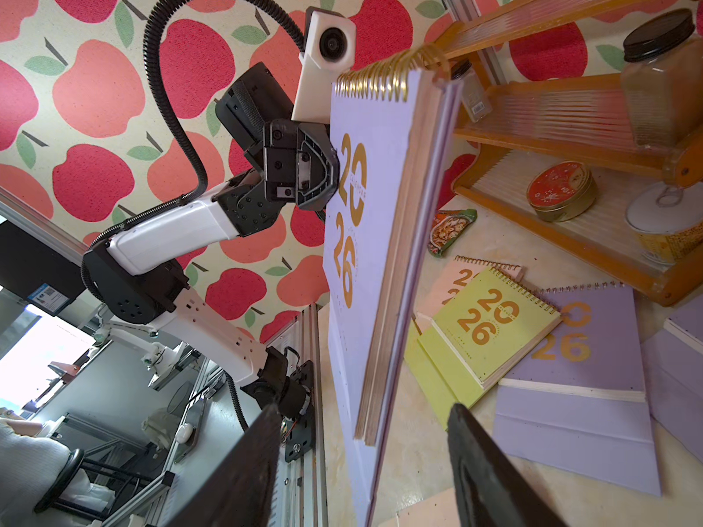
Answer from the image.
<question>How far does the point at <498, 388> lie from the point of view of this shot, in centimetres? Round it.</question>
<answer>40 centimetres</answer>
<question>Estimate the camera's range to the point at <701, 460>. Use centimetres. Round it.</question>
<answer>25 centimetres</answer>
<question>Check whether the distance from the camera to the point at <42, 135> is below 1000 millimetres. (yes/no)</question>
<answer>yes</answer>
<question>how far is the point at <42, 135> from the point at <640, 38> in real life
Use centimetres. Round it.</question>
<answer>100 centimetres</answer>
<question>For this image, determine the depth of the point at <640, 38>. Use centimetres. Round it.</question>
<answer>25 centimetres</answer>
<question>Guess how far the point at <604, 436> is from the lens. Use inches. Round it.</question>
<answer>12 inches</answer>
